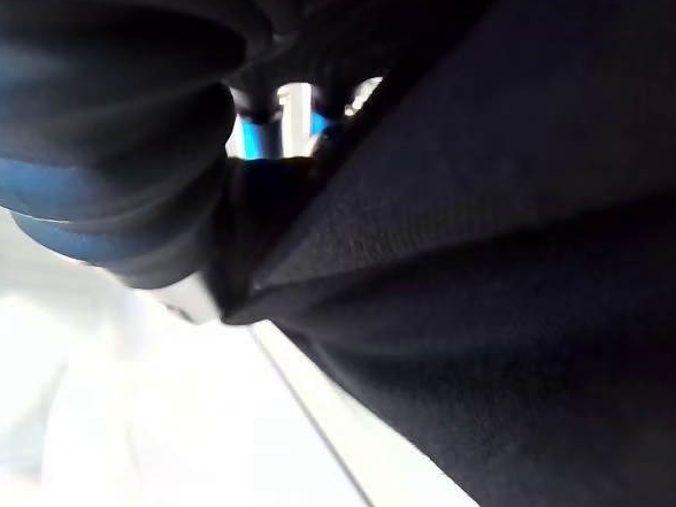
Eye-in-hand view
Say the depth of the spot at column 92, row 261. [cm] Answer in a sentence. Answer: Its depth is about 6.4 centimetres.
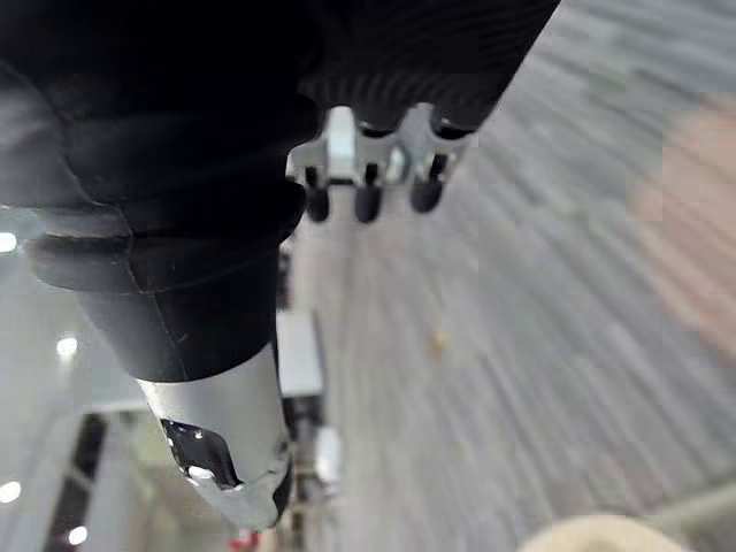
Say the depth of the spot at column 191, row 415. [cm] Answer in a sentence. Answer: Its depth is about 6.9 centimetres.
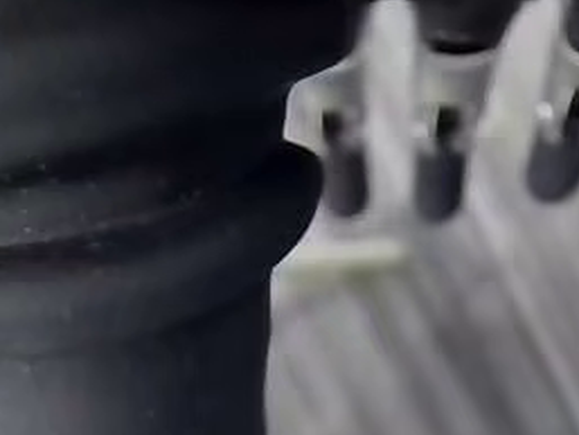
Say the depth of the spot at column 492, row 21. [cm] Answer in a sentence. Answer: Its depth is about 10.2 centimetres.
